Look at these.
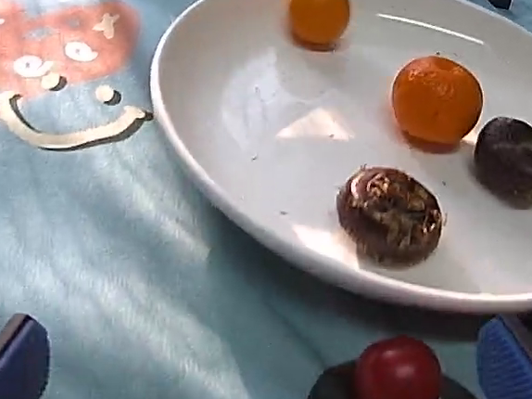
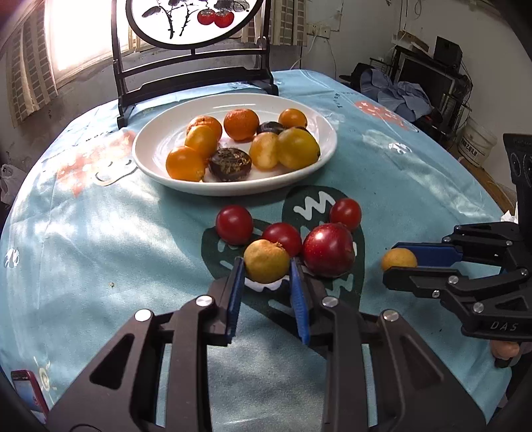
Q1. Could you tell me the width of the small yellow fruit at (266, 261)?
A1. 0.027 m

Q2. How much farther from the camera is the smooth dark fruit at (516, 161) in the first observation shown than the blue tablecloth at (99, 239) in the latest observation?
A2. 0.099 m

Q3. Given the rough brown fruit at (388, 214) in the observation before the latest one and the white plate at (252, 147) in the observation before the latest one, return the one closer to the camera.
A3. the rough brown fruit

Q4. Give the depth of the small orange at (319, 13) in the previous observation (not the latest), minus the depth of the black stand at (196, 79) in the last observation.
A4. -0.054 m

